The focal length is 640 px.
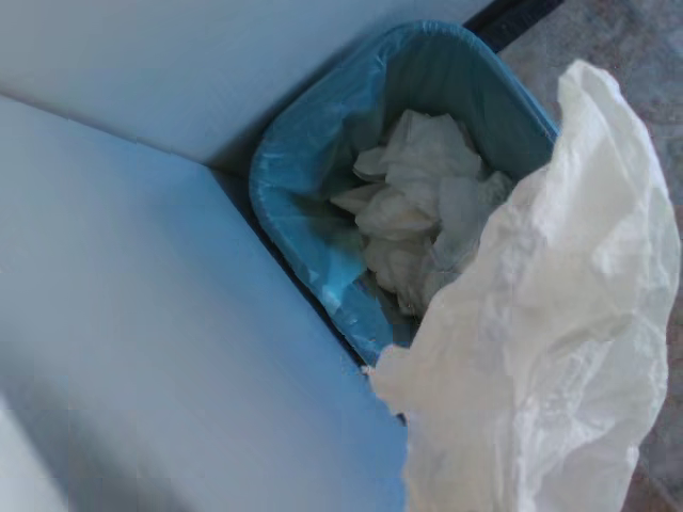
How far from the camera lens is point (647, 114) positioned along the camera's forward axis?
3.160 feet

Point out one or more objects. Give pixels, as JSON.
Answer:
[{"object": "tissue", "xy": [544, 352]}, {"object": "trash bin", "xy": [320, 204]}]
